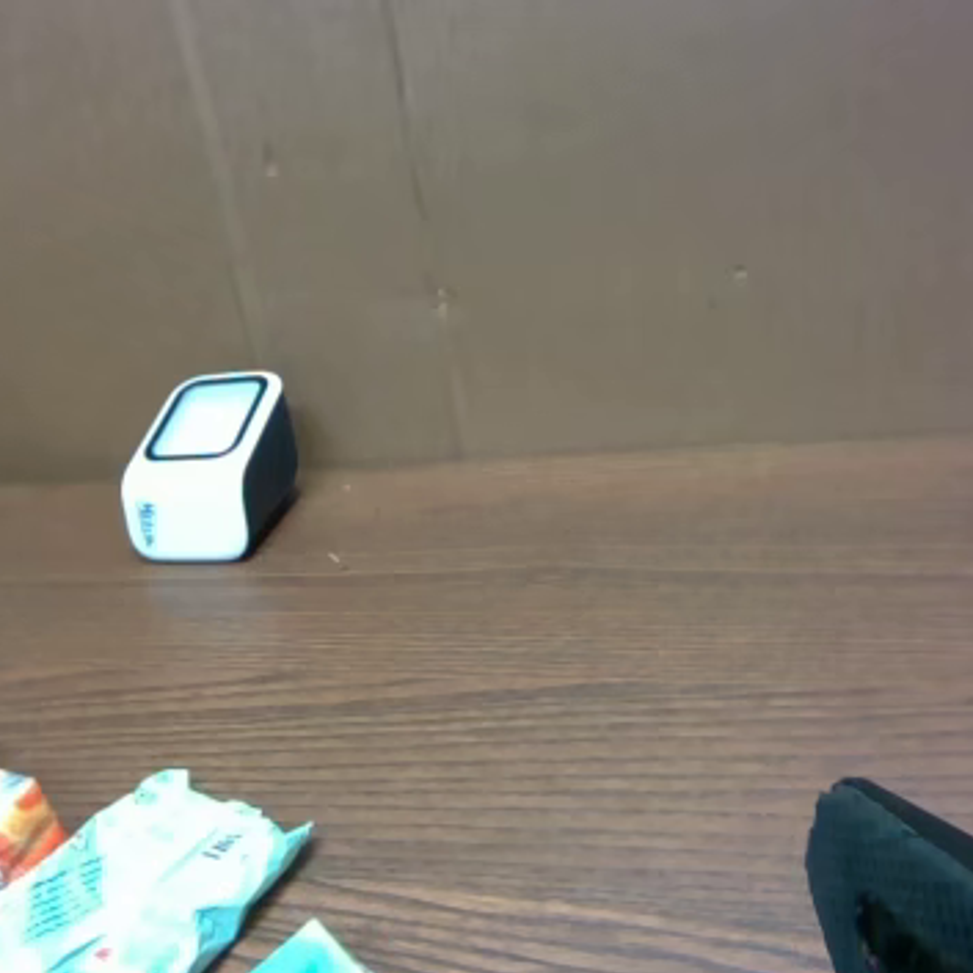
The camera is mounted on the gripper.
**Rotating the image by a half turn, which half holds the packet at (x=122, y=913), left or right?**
right

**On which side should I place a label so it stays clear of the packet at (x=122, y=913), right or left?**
right

